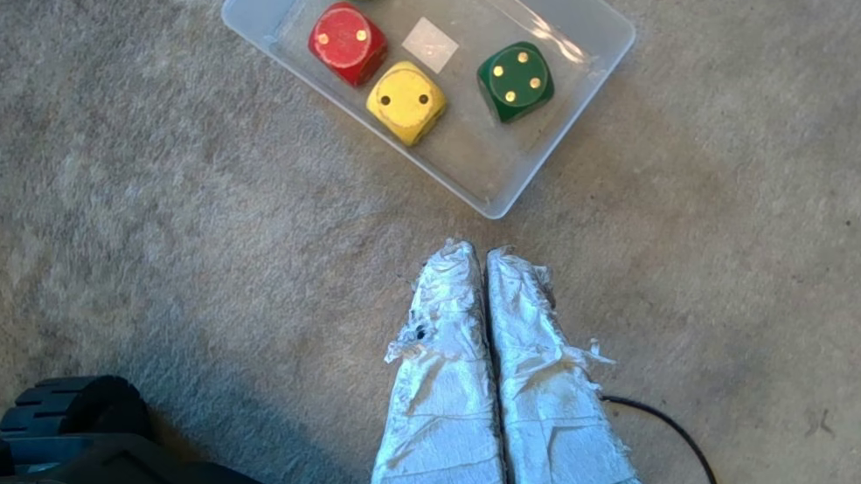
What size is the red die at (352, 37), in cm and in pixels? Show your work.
Real size ≈ 4.8 cm
Edges: (329, 66), (368, 19)
Apparent size = sqrt((368 - 329)^2 + (66 - 19)^2) = 61 px
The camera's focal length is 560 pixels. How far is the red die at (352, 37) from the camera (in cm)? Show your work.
Distance = focal length * real size / apparent size = 560 * 4.8 / 61 = 44.1 cm
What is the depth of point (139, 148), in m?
0.512
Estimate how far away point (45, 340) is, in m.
0.543
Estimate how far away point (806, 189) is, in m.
0.497
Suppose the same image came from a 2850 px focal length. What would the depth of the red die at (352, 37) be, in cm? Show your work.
Distance = focal length * real size / apparent size = 2850 * 4.8 / 61 = 224.3 cm
